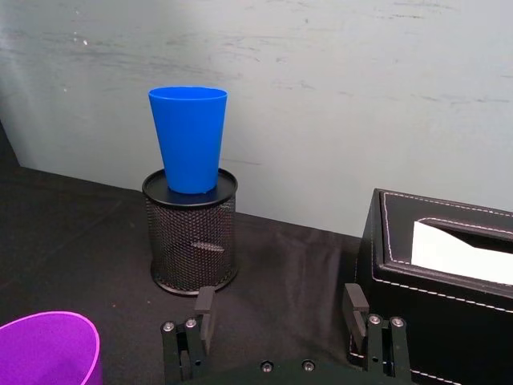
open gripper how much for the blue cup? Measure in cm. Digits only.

5.0

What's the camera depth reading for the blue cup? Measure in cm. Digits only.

23.0

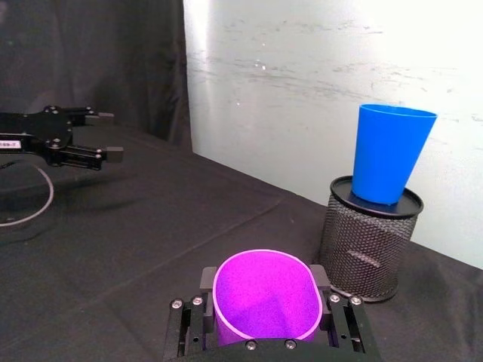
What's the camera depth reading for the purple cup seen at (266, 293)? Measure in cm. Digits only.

16.8

